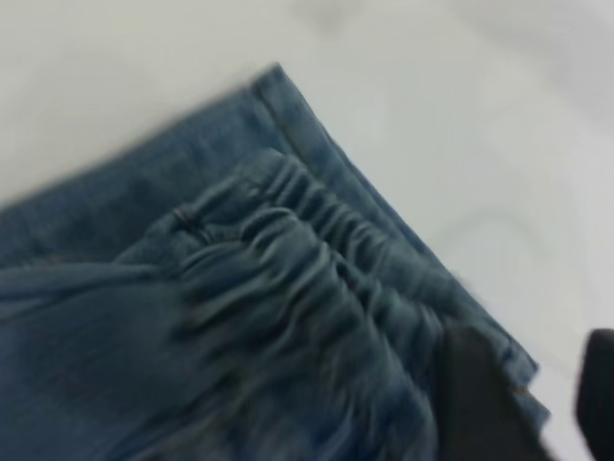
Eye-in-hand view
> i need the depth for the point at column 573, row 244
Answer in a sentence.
The point at column 573, row 244 lies at roughly 324 mm from the camera.
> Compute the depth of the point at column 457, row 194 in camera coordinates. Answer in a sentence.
Measured from the camera, the point at column 457, row 194 is 309 mm away.
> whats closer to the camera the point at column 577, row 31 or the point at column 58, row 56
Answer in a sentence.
The nearer to the camera, of the point at column 577, row 31 and the point at column 58, row 56, is the point at column 58, row 56.
